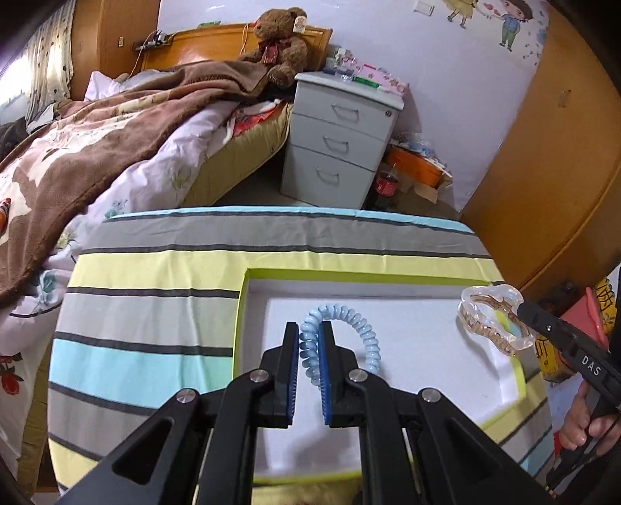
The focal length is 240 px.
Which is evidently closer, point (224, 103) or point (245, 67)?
point (224, 103)

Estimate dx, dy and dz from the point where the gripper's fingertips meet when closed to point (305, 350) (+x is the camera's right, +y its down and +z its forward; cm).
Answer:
(-0.1, 0.9, -1.1)

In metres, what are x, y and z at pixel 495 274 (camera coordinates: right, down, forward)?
(0.298, 0.011, 0.291)

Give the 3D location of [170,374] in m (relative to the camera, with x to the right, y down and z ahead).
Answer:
(-0.102, 0.080, 0.144)

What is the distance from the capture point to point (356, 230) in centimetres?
27.6

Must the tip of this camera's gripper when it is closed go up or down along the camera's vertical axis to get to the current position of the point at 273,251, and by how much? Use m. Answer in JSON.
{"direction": "up", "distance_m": 0.050}

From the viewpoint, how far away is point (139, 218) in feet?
0.750

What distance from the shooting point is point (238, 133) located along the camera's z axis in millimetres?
650

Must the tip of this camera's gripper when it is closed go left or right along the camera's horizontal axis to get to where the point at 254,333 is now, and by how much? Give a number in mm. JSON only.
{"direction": "left", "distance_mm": 41}

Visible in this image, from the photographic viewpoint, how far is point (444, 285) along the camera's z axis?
0.223 metres

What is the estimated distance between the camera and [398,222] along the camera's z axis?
304 millimetres

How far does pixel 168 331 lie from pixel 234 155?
2.087 ft

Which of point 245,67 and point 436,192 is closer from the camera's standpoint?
point 245,67

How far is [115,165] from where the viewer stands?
36.1 centimetres

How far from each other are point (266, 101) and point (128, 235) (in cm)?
85.7

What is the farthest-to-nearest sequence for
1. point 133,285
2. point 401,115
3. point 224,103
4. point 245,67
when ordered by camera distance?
1. point 401,115
2. point 245,67
3. point 224,103
4. point 133,285

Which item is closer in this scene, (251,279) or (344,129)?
(251,279)

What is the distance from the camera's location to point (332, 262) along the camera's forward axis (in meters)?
0.241

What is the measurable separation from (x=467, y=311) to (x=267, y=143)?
0.820 metres

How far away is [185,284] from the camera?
19.3 cm

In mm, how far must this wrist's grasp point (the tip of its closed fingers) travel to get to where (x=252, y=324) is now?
66

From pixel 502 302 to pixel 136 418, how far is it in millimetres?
311

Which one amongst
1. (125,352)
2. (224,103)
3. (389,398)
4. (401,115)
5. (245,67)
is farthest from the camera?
(401,115)

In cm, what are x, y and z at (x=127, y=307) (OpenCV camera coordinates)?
(-16.0, 3.5, 16.6)

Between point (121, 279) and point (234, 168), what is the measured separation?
1.952 ft

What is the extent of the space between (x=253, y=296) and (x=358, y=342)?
0.095 metres

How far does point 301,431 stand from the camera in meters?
0.139
